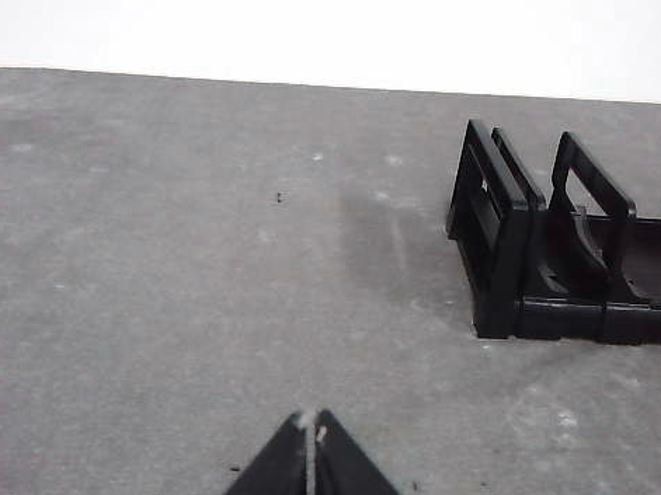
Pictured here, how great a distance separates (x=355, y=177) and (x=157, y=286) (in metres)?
0.206

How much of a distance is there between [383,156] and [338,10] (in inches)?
8.55

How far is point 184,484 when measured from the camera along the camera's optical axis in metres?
0.244

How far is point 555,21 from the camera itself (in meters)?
0.692

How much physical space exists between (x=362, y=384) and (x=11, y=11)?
0.603 metres

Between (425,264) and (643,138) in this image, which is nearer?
(425,264)

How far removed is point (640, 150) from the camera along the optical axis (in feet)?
1.969

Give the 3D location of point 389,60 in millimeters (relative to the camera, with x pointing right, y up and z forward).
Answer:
(64, 203, 708)

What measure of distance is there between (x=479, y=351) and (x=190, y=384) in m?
0.147

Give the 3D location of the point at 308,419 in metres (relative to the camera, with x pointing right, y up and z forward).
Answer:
(-0.010, -0.076, 0.278)

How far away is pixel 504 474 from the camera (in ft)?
0.853

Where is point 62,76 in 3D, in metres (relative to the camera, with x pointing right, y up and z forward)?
(-0.286, 0.182, 0.684)

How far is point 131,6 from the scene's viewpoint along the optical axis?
677 mm

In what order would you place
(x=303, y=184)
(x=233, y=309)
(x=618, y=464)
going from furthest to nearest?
(x=303, y=184) > (x=233, y=309) > (x=618, y=464)

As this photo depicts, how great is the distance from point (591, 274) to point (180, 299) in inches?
9.09

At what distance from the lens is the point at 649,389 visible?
1.027 ft

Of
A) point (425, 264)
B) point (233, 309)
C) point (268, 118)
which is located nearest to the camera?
point (233, 309)

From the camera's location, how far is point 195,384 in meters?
0.292

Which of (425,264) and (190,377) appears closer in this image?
(190,377)

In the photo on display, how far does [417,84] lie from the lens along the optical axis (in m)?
0.722

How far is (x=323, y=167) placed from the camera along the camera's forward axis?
0.522 metres

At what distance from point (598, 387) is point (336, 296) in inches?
5.62

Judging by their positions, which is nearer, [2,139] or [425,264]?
[425,264]
